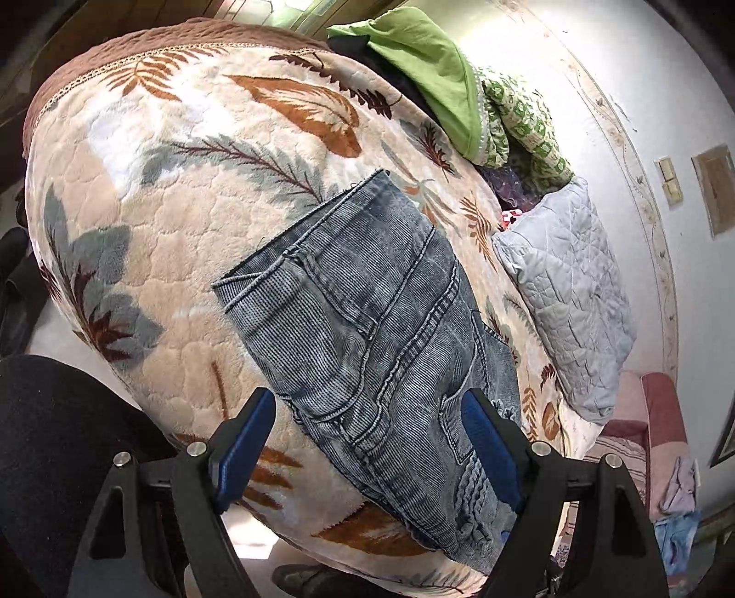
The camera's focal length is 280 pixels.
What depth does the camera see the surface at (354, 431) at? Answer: 127mm
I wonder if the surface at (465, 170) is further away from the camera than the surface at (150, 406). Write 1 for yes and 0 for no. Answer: 1
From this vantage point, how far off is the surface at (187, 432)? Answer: 121mm
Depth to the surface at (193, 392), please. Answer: 124mm
